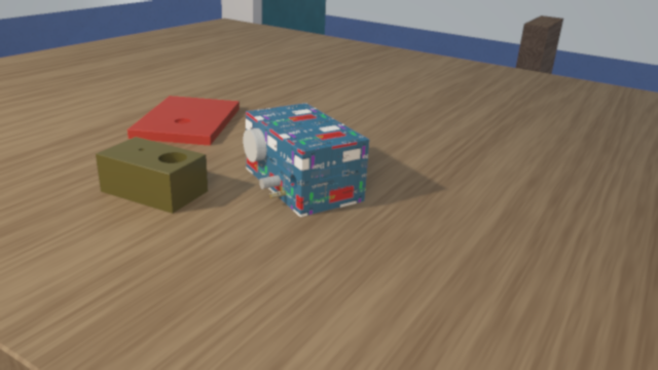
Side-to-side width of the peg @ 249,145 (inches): 1.3
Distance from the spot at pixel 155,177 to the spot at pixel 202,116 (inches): 9.1
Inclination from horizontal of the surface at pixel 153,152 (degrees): 1
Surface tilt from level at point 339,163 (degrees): 90
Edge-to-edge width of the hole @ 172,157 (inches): 1.1
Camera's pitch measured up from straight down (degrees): 64
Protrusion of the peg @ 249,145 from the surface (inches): 0.4
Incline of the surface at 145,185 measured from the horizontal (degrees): 90
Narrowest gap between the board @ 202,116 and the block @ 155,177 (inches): 3.5
